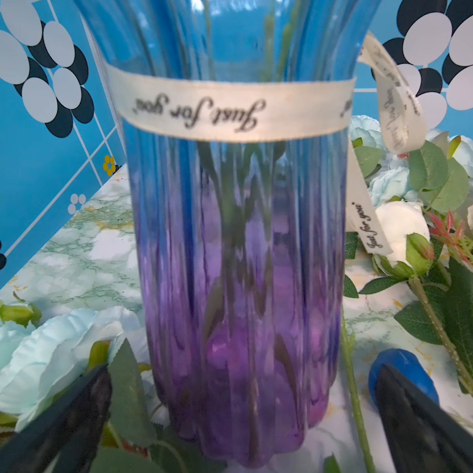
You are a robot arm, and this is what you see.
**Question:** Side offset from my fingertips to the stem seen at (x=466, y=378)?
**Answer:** 145mm right

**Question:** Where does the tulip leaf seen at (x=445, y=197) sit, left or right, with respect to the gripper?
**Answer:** right

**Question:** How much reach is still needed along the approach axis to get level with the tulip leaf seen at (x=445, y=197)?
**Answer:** 152mm

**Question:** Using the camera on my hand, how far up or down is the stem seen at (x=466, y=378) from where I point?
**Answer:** 70mm down

